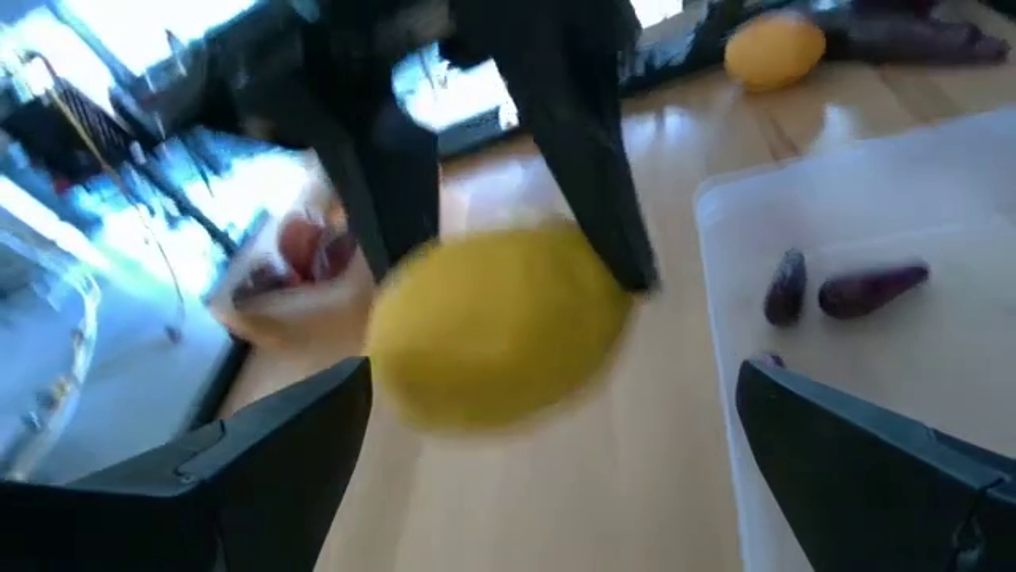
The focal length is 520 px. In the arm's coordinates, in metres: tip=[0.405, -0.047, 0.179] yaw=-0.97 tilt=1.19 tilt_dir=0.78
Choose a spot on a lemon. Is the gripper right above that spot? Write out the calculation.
Lemon: pixel (500, 323)
Going straight down, the gripper lands at: (560, 381)
Gap right in the picture ~ -0.007 m
Gap up in the picture ~ 0.009 m
Picture right, in the arm's axes = (cos(yaw), sin(yaw)) = (cos(-0.97), sin(-0.97)) = (0.565, -0.825)
Picture up, in the arm's axes = (-sin(yaw), cos(yaw)) = (0.825, 0.565)
Move = gap right * picture right + gap up * picture up = -0.007 * (0.565, -0.825) + 0.009 * (0.825, 0.565) = (0.003, 0.011) m
New position = tip + move = (0.405, -0.047) + (0.003, 0.011) = (0.408, -0.036) m
Distance to move = sqrt(0.003**2 + 0.011**2) = 0.011 m
Lined up (within 0.02 m)? 0.011 < 0.02, so yes
